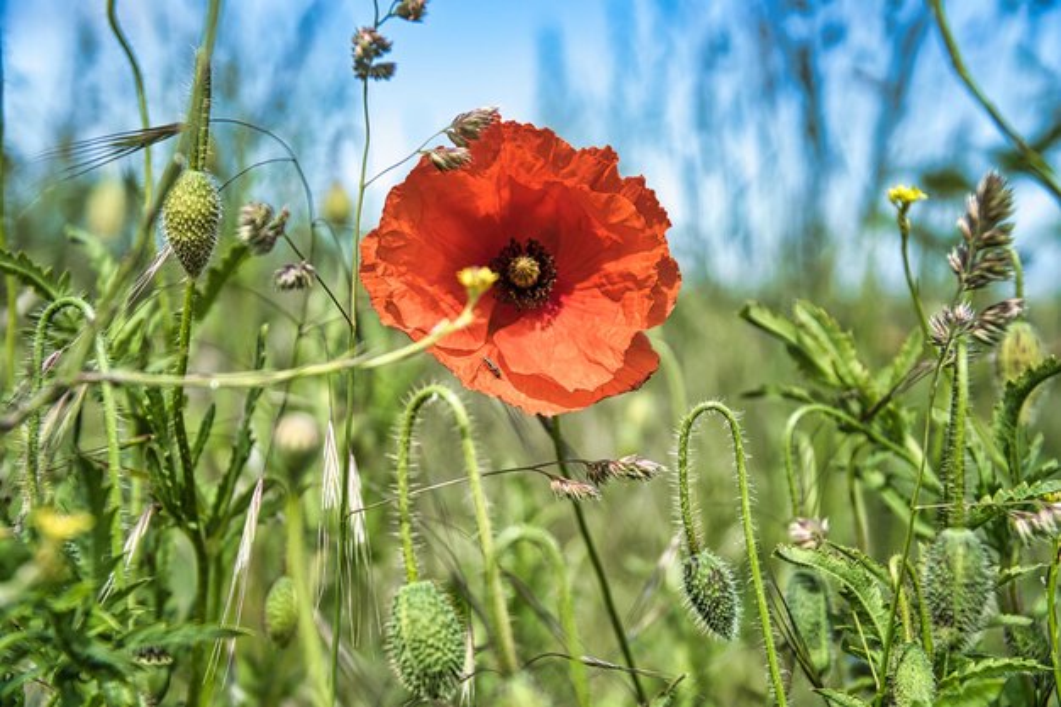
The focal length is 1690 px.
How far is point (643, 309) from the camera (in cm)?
35.3
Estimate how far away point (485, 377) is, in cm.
34.6
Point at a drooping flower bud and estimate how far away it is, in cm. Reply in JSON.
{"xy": [426, 641], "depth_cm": 28.7}
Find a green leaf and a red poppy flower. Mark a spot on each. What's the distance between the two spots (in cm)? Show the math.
Green leaf: pixel (848, 582), depth ≈ 31.1 cm
Red poppy flower: pixel (541, 268), depth ≈ 38.7 cm
Offset across the image ≈ 8.3 cm
Depth offset = 38.7 - 31.1 = 7.6 cm
Total distance = sqrt(offset across the image^2 + depth offset^2) = sqrt(8.3^2 + 7.6^2) = 11.3 cm
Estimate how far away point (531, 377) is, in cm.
35.0
